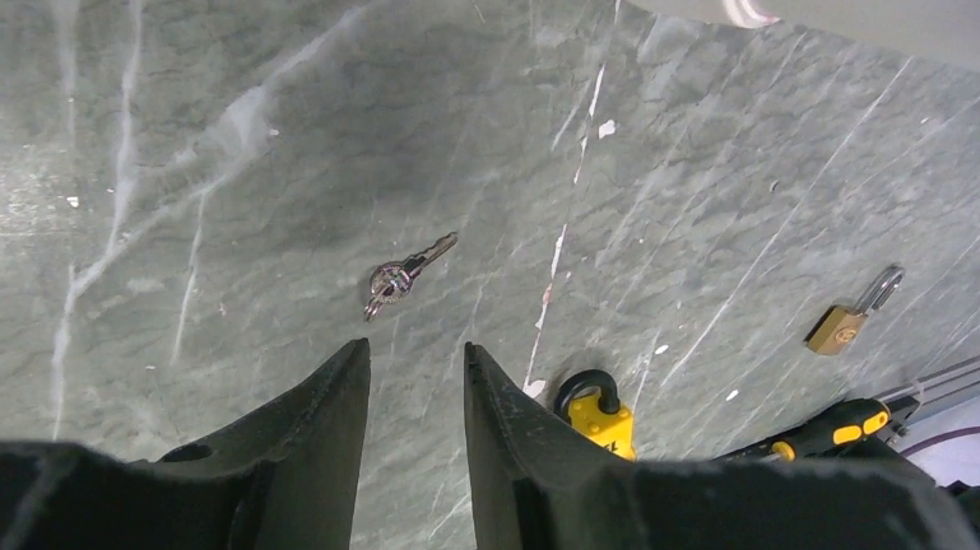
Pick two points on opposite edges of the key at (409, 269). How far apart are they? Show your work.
True span ≈ 3.6 cm
Opposite edges: (371, 295), (456, 240)
Apparent span = sqrt((456 - 371)^2 + (295 - 240)^2) = 101 px
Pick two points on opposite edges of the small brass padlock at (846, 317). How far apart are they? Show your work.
True span ≈ 7.5 cm
Opposite edges: (817, 353), (890, 266)
Apparent span = sqrt((890 - 817)^2 + (353 - 266)^2) = 114 px
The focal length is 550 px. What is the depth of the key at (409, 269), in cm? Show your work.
Distance = focal length * true span / apparent span = 550 * 3.6 / 101 = 19.6 cm
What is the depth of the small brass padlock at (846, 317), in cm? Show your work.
Distance = focal length * true span / apparent span = 550 * 7.5 / 114 = 36.2 cm
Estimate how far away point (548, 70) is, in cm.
17.2
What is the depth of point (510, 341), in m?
0.236
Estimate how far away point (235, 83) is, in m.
0.137
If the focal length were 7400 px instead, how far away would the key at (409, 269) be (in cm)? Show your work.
Distance = focal length * true span / apparent span = 7400 * 3.6 / 101 = 263.8 cm
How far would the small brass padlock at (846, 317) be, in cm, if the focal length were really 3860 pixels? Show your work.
Distance = focal length * true span / apparent span = 3860 * 7.5 / 114 = 253.9 cm
